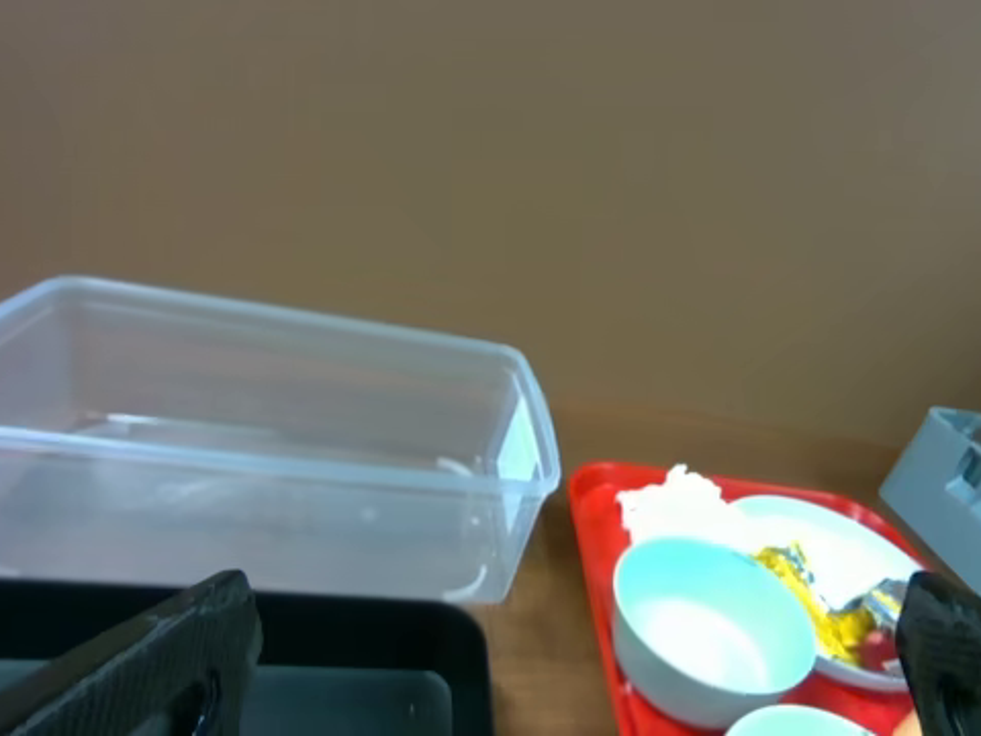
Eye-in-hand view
Give me the side offset to the bowl seen at (706,622), measured from the fingertips. Measure in inches. Right by 3.1 in
Would the bowl seen at (706,622) remain out ahead of the end effector after it moves 5 in forward? Answer yes or no. Yes
